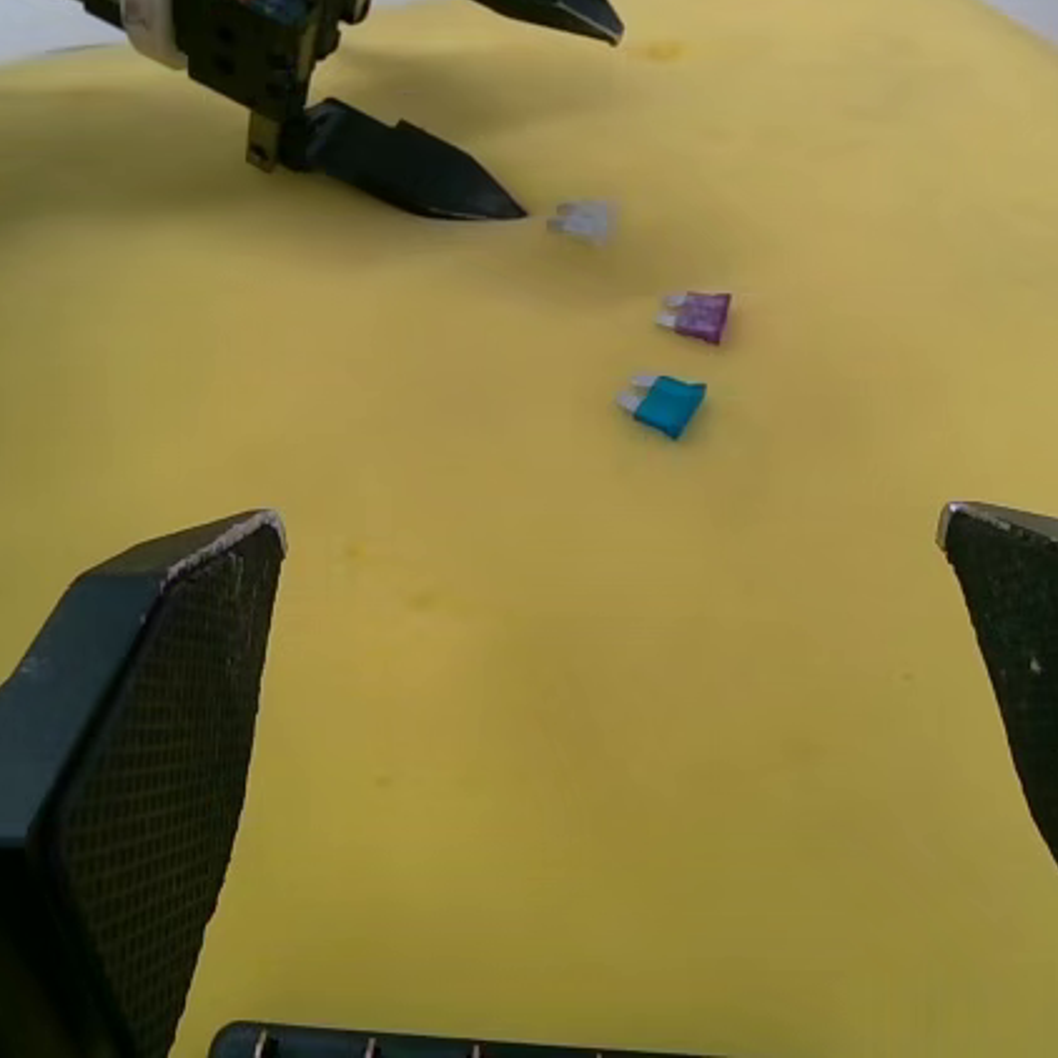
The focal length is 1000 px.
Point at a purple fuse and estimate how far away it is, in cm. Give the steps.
Location: (695, 317)
Opposite edges: (666, 305), (724, 319)
Apparent span = √((724 − 666)² + (319 − 305)²) = 60 px
Actual span ≈ 1.6 cm
Depth = focal length × actual span / apparent span = 1000 × 1.6 / 60 = 26.7 cm
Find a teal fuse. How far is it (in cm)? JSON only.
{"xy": [663, 404], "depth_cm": 24.2}
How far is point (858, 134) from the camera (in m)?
0.35
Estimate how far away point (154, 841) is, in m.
0.07
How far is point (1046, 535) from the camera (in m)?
0.09
